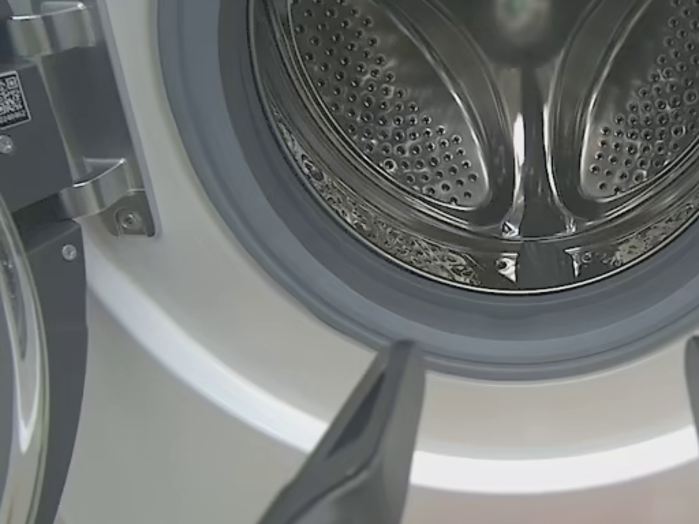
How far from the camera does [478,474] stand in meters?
0.387

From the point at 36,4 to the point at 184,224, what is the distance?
10.9cm

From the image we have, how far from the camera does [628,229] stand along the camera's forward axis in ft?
1.069

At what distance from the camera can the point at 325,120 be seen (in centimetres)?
37.4

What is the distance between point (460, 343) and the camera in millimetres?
359

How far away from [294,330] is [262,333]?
17 millimetres

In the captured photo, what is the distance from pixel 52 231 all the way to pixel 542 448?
0.268 m

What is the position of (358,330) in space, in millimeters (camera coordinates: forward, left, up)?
(368, -6, -37)

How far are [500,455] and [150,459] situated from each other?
0.201 m

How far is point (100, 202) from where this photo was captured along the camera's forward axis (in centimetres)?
34.6

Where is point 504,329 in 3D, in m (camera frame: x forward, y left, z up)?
(0.352, -0.083, -0.037)

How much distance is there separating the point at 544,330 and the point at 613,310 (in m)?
0.040

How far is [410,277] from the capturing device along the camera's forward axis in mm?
351

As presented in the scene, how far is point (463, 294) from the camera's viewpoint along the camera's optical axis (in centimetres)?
34.7

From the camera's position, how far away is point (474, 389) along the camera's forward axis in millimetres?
375

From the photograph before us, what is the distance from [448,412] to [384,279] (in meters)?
0.093

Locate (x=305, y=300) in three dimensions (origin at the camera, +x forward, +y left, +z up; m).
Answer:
(0.361, 0.020, -0.020)

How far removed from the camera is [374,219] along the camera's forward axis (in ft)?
1.213
